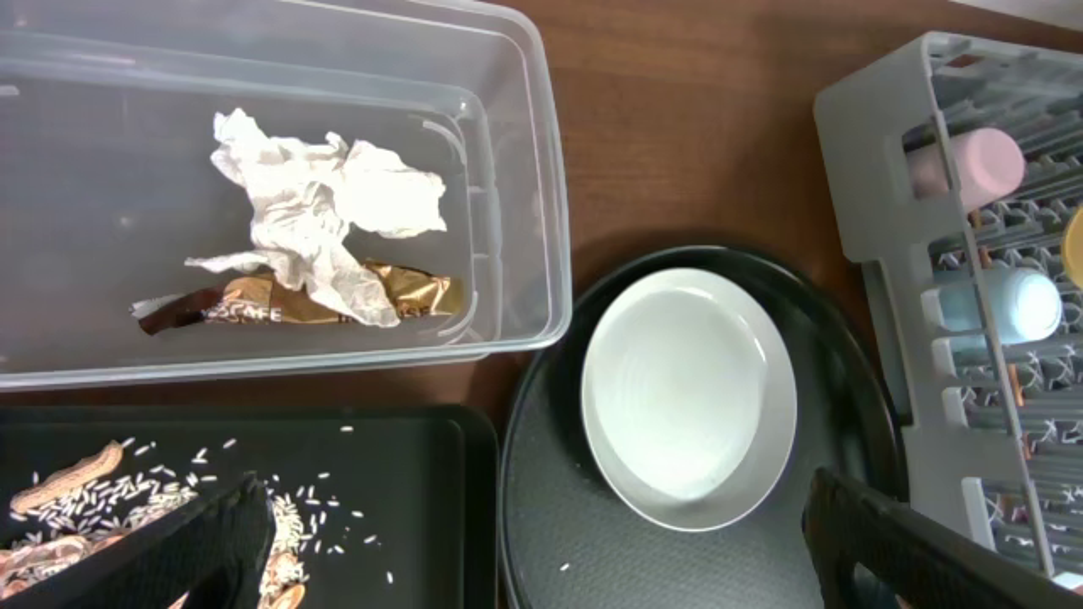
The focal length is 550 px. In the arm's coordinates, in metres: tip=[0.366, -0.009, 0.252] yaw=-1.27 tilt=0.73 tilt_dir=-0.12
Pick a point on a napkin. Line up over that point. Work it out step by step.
Napkin: at (322, 212)
Spot straight below the gripper: (393, 439)
Gap right in the picture ≈ -0.051 m
Gap up in the picture ≈ 0.127 m
Picture right, in the arm's axes = (cos(yaw), sin(yaw)) = (cos(-1.27), sin(-1.27)) = (0.296, -0.955)
Picture up, in the arm's axes = (-sin(yaw), cos(yaw)) = (0.955, 0.296)
Move = gap right × picture right + gap up × picture up = -0.051 × (0.296, -0.955) + 0.127 × (0.955, 0.296) = (0.106, 0.086) m
Goal = tip + move = (0.366, -0.009) + (0.106, 0.086) = (0.472, 0.077) m
Distance to move = √(0.106² + 0.086²) = 0.136 m
Lined up to begin with (within 0.02 m)? 0.136 ≥ 0.02, so no
